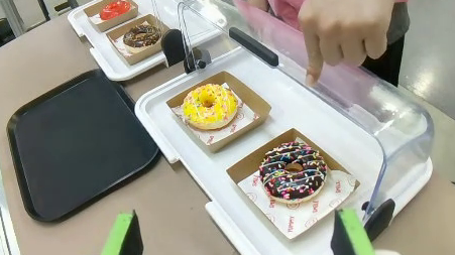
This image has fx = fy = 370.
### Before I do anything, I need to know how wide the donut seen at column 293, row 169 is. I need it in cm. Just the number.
9.1

